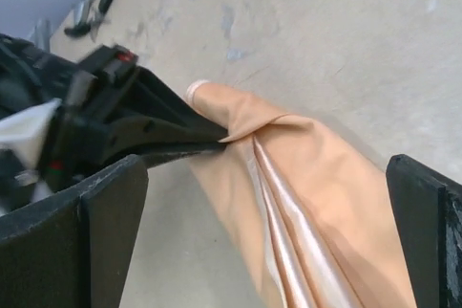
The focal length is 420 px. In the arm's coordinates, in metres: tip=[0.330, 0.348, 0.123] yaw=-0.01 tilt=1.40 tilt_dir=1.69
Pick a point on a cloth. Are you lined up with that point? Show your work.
Cloth: pixel (295, 189)
Going straight down, the gripper lands at: (379, 215)
Offset right in the picture ~ -0.052 m
Offset up in the picture ~ 0.022 m
Picture right, in the arm's axes = (cos(yaw), sin(yaw)) = (cos(-0.01), sin(-0.01)) = (1.000, -0.010)
Picture up, in the arm's axes = (-sin(yaw), cos(yaw)) = (0.010, 1.000)
Move = offset right * picture right + offset up * picture up = -0.052 * (1.000, -0.010) + 0.022 * (0.010, 1.000) = (-0.052, 0.023) m
New position = tip + move = (0.330, 0.348) + (-0.052, 0.023) = (0.278, 0.371) m
Length of the move = sqrt((-0.052)**2 + 0.023**2) = 0.057 m
Lined up (within 0.02 m)? 0.057 >= 0.02, so no
